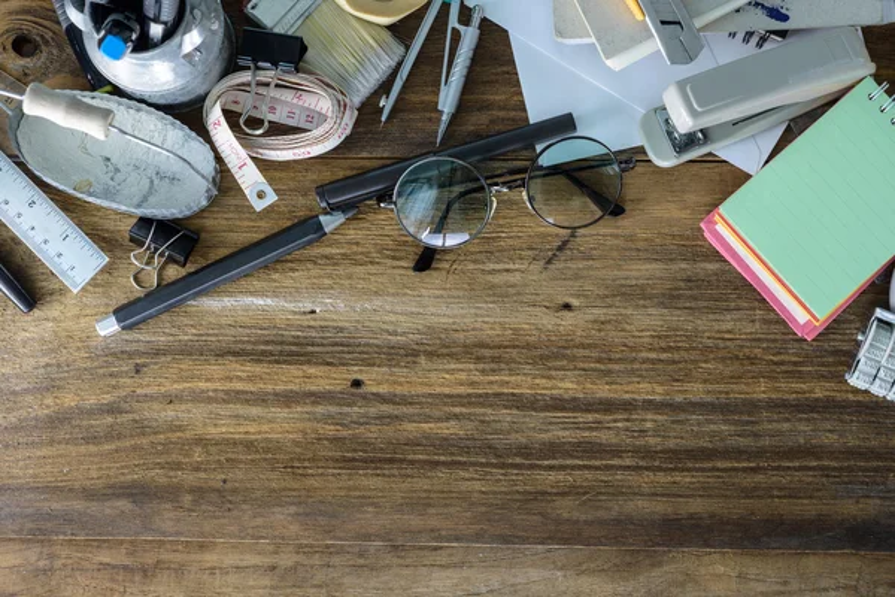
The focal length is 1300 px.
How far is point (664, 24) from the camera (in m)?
0.635
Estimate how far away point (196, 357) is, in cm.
68.9
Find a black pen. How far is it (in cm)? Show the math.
Location: (223, 272)
Edges: (97, 329), (354, 209)
Apparent size = √((354 − 97)² + (329 − 209)²) = 284 px
Real size ≈ 14.8 cm
Distance = focal length × real size / apparent size = 1300 × 14.8 / 284 = 67.7 cm
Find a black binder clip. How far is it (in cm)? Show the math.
Location: (267, 60)
Edges: (248, 132), (276, 33)
Apparent size = √((276 − 248)² + (132 − 33)²) = 103 px
Real size ≈ 5.3 cm
Distance = focal length × real size / apparent size = 1300 × 5.3 / 103 = 66.9 cm
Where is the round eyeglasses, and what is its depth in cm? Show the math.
Location: (546, 185)
Edges: (397, 209), (633, 164)
Apparent size = √((633 − 397)² + (209 − 164)²) = 240 px
Real size ≈ 12.7 cm
Distance = focal length × real size / apparent size = 1300 × 12.7 / 240 = 68.8 cm
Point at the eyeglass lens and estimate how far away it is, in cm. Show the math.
Location: (575, 182)
Edges: (530, 205), (616, 161)
Apparent size = √((616 − 530)² + (205 − 161)²) = 97 px
Real size ≈ 5.2 cm
Distance = focal length × real size / apparent size = 1300 × 5.2 / 97 = 69.7 cm
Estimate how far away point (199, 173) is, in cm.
67.4
